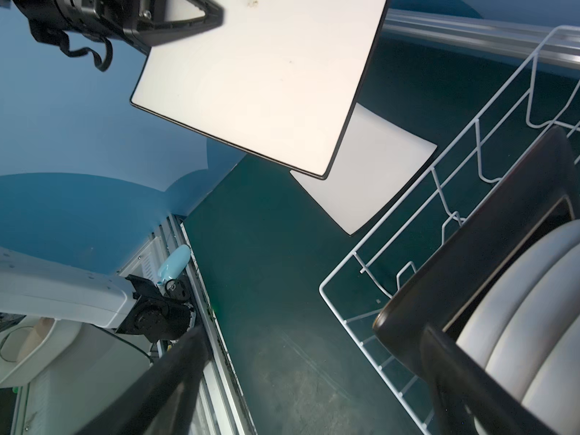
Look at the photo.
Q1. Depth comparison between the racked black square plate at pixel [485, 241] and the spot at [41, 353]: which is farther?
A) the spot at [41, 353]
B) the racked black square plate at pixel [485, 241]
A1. A

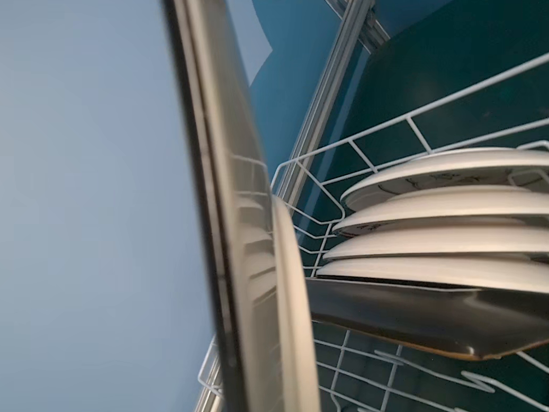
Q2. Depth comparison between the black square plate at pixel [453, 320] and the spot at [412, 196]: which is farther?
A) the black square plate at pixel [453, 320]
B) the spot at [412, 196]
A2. B

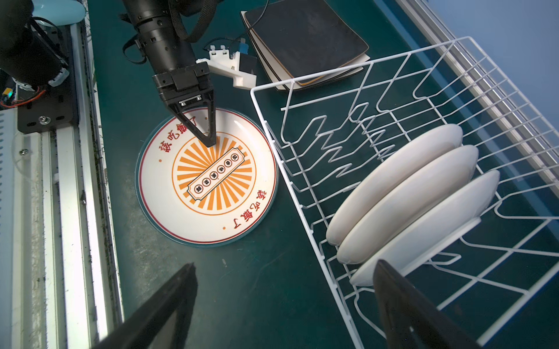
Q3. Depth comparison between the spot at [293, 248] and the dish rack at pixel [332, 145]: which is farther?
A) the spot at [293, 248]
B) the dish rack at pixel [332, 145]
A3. B

